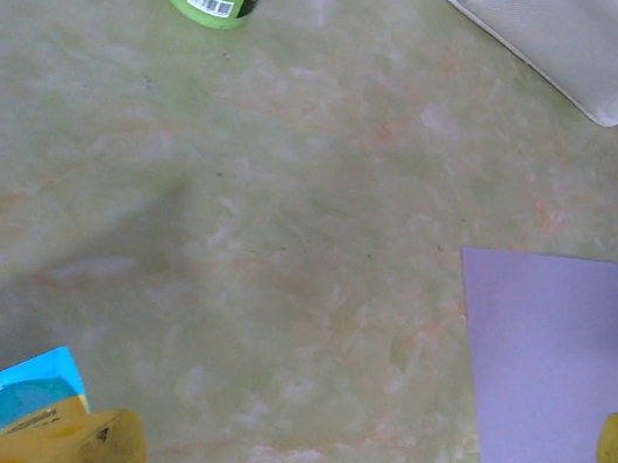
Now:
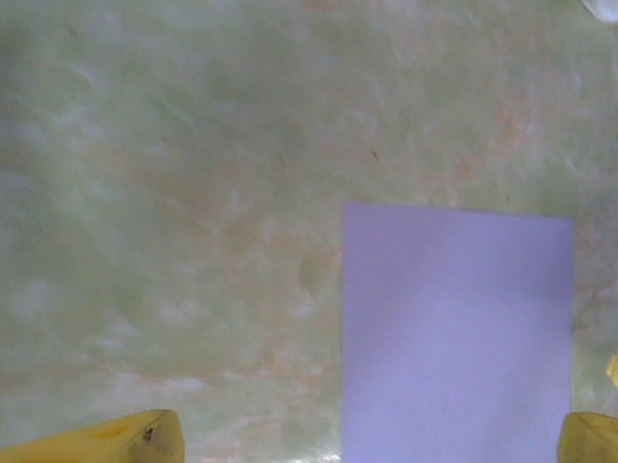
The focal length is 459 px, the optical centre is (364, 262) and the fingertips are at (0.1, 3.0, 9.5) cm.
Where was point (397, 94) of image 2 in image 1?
[451, 199]
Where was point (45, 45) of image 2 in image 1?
[202, 187]
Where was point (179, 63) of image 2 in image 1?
[291, 190]
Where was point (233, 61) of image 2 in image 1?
[329, 185]
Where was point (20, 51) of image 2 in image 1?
[186, 193]
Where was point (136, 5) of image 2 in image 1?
[261, 151]
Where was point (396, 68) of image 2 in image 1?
[448, 178]
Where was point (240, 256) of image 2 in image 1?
[343, 339]
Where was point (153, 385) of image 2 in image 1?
[281, 456]
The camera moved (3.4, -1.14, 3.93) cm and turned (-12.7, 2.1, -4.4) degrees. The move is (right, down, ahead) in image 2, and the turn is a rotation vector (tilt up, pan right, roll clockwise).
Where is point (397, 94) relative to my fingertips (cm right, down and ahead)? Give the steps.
In image 1: (451, 199)
Lens distortion: small
Corrected for the turn = (451, 199) rotated by (12.7, -2.1, 4.4) degrees = (447, 98)
Disparity in x = 447 - 397 = 50 px
Pixels from centre = 447 - 364 = 83 px
Depth = (focal length × move right - pixels from centre × move ahead) / disparity = (459 × 3.4 - 83 × 3.93) / 50 = (1560.6 - 326.19) / 50 = 1234.41 / 50 = 24.7 cm
Right of the camera = (x - centre x) × depth / focal length = (397 - 364) × 24.7 / 459 = 1.8 cm
Down from the camera = (y - centre y) × depth / focal length = (94 - 262) × 24.7 / 459 = -9.0 cm
Offset = (right, down, depth) - fingertips = (1.8, -9.0, 24.7) - (0.1, 3.0, 9.5) = (1.7, -12.0, 15.2) cm
Between the fingers? no
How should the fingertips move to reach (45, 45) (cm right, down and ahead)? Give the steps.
In image 1: (202, 187)
Lens distortion: small
Corrected for the turn = (202, 187) rotated by (12.7, -2.1, 4.4) degrees = (182, 61)
Disparity in x = 182 - 45 = 137 px
Pixels from centre = 182 - 364 = -182 px
Depth = (focal length × move right - pixels from centre × move ahead) / disparity = (459 × 3.4 - (-182) × 3.93) / 137 = (1560.6 - (-715.26)) / 137 = 2275.86 / 137 = 16.6 cm
Right of the camera ≈ -11.7 cm
Down from the camera ≈ -7.9 cm
Offset = (right, down, depth) - fingertips = (-11.7, -7.9, 16.6) - (0.1, 3.0, 9.5) = (-11.8, -10.9, 7.1) cm
Between the fingers? no
